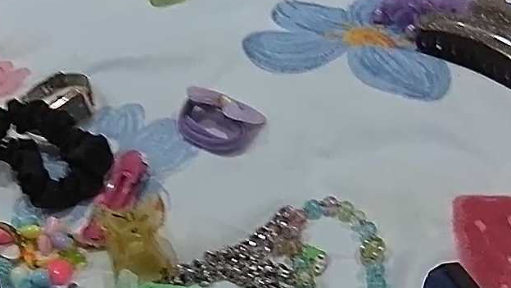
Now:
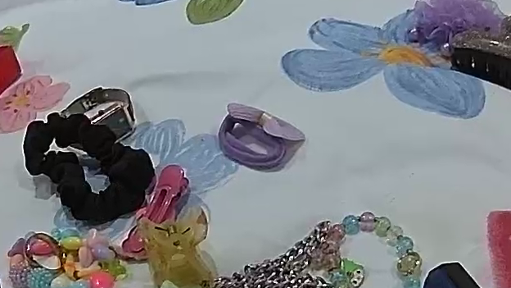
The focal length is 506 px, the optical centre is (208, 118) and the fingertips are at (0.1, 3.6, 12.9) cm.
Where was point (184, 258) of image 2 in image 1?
[143, 245]
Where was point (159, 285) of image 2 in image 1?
[117, 273]
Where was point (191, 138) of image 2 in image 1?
[150, 122]
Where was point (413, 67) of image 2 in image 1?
[377, 49]
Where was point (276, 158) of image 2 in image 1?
[236, 141]
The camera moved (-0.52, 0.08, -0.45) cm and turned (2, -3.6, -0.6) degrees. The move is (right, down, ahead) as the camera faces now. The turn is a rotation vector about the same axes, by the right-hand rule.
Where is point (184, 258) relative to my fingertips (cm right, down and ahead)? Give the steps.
In image 1: (143, 245)
Lens distortion: too large to triangulate
Estimated depth ≈ 21.7 cm
Right of the camera = (x - centre x) × depth / focal length = (184 - 208) × 21.7 / 506 = -1.0 cm
Down from the camera = (y - centre y) × depth / focal length = (258 - 118) × 21.7 / 506 = 6.0 cm
From the fingertips = (right, down, depth) - fingertips = (-1.0, 6.0, 21.7) - (0.1, 3.6, 12.9) = (-1.1, 2.4, 8.8) cm
Between the fingers? no
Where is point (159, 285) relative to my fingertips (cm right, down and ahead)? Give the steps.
In image 1: (117, 273)
Lens distortion: too large to triangulate
Estimated depth ≈ 21.8 cm
Right of the camera ≈ -2.2 cm
Down from the camera ≈ 7.5 cm
From the fingertips = (right, down, depth) - fingertips = (-2.2, 7.5, 21.8) - (0.1, 3.6, 12.9) = (-2.3, 3.9, 8.9) cm
Between the fingers? no
